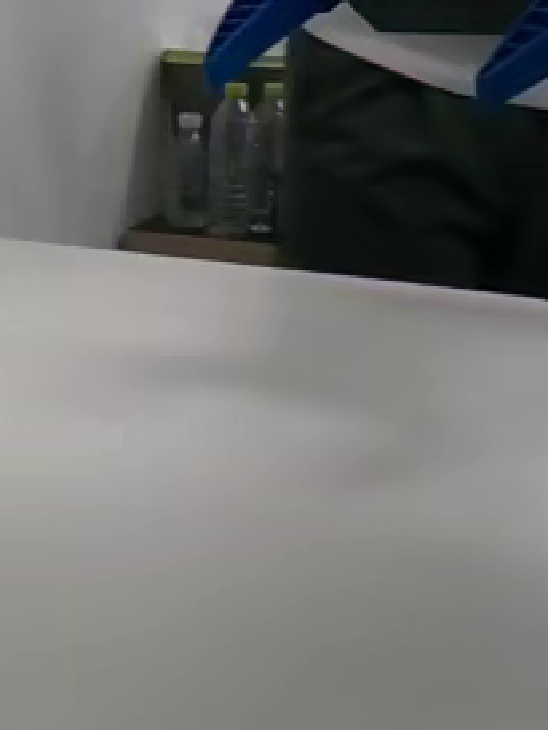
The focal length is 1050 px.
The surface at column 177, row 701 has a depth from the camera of 28.5cm.
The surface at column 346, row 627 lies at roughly 33.1cm from the camera.
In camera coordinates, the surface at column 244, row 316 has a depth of 69.2cm.
